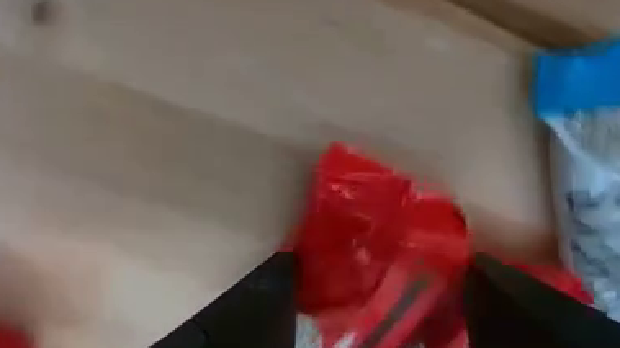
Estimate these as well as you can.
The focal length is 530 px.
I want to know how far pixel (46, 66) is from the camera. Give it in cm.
roughly 11 cm
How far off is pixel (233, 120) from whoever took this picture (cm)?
roughly 11 cm
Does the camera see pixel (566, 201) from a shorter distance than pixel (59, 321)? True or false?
true
